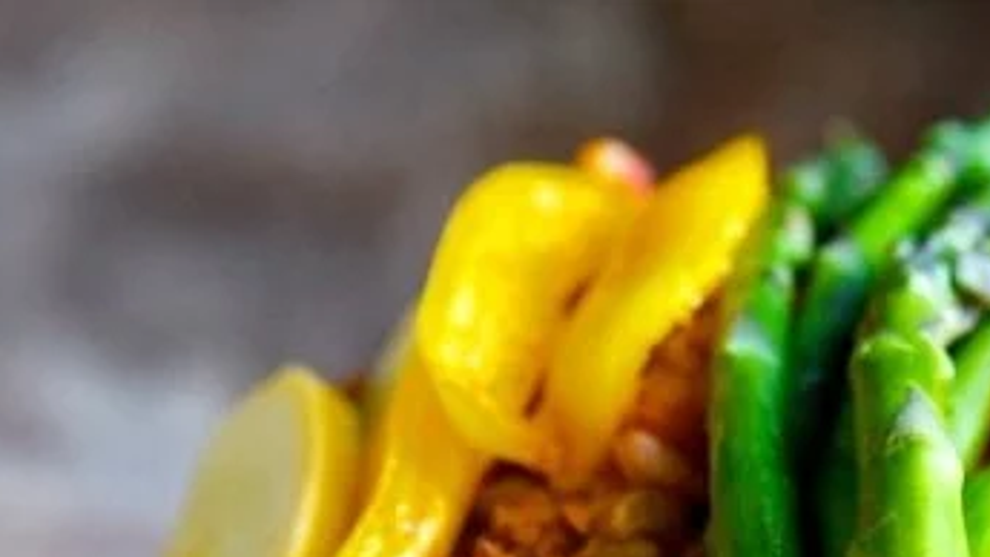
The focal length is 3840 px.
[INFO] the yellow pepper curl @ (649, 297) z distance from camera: 16.2 inches
